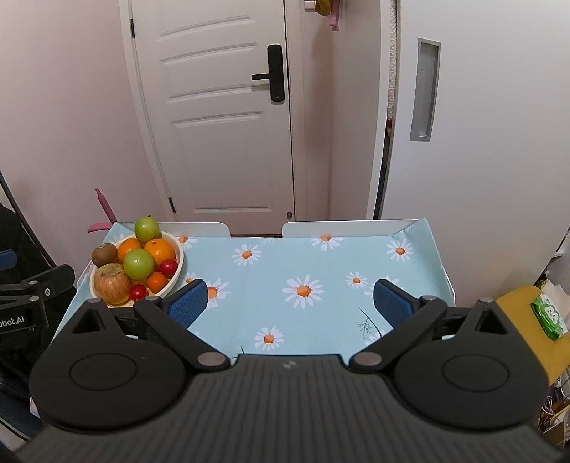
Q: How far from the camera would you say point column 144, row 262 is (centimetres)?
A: 39.2 centimetres
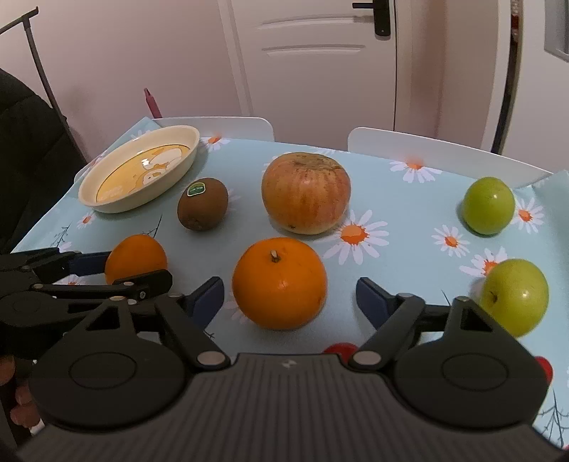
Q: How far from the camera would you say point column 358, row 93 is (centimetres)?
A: 108.5 centimetres
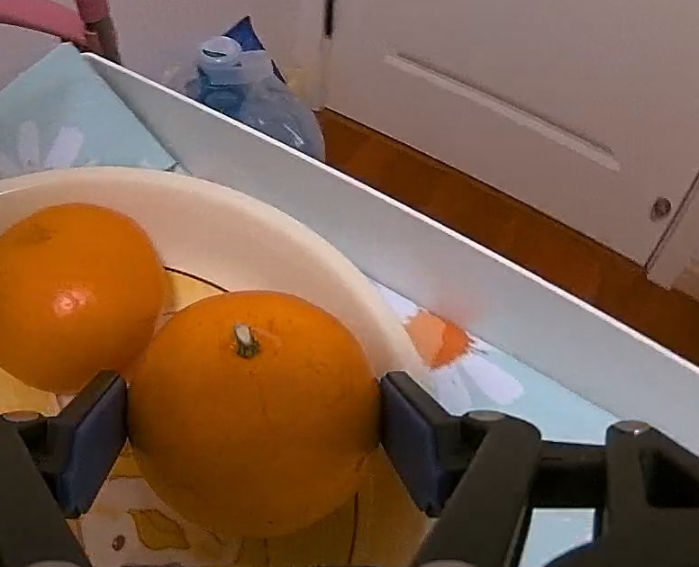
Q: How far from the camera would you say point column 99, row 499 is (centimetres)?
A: 17.7 centimetres
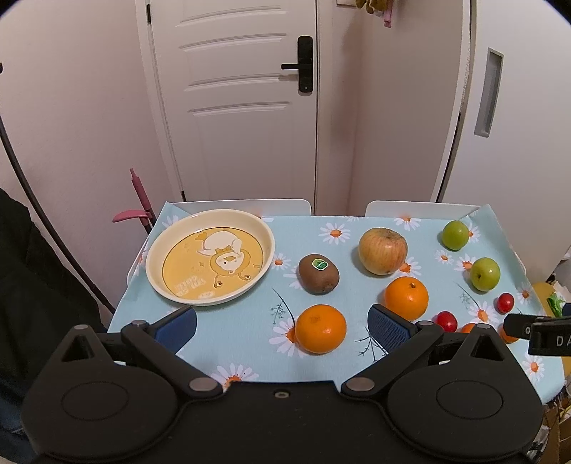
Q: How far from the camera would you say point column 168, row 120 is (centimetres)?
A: 118.8 centimetres
